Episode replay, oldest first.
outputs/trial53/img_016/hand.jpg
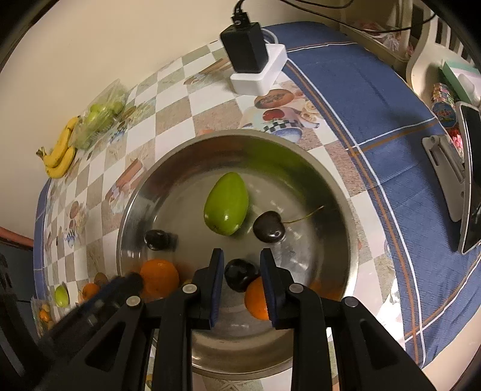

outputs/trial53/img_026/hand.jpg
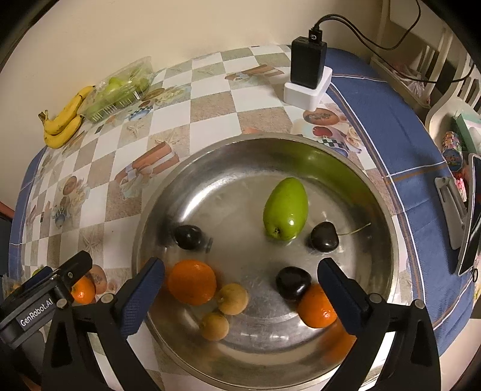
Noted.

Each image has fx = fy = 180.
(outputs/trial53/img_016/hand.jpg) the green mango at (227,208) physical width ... 3.6 cm
